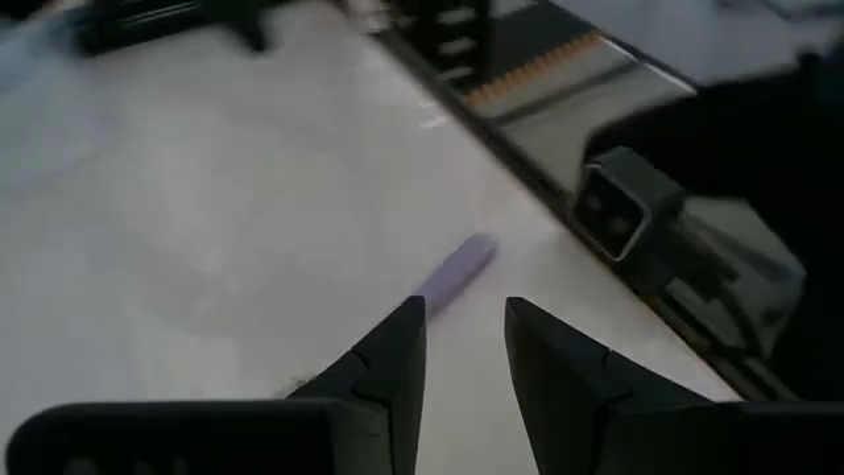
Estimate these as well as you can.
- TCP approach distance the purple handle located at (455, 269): 0.125 m
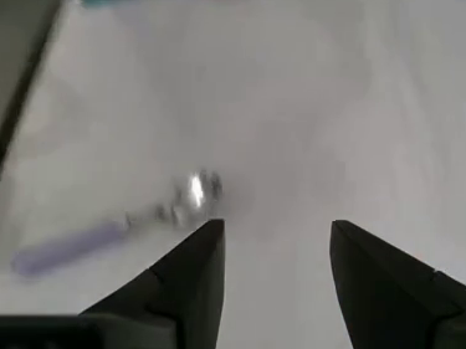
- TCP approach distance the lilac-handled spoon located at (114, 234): 0.156 m
